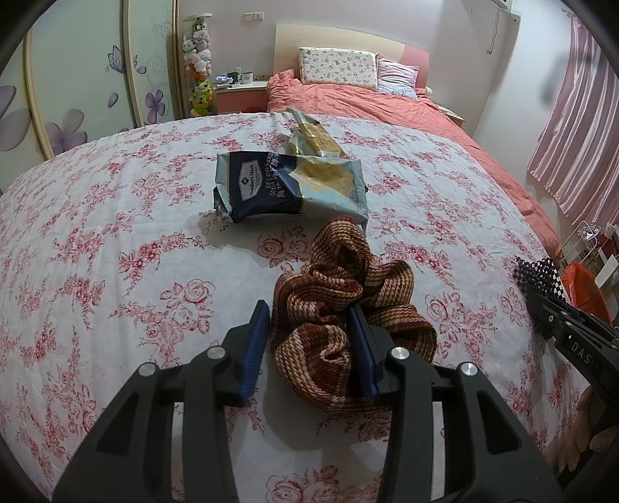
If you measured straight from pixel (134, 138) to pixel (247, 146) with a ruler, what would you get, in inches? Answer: approx 8.4 in
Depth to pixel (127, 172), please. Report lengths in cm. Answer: Approximately 20.3 cm.
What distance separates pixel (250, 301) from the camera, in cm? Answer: The camera is 13.0 cm from pixel (250, 301).
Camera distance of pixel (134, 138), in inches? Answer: About 10.5 in.
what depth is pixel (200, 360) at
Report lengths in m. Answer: Close to 0.068 m.
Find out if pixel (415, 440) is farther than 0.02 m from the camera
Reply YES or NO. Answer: YES
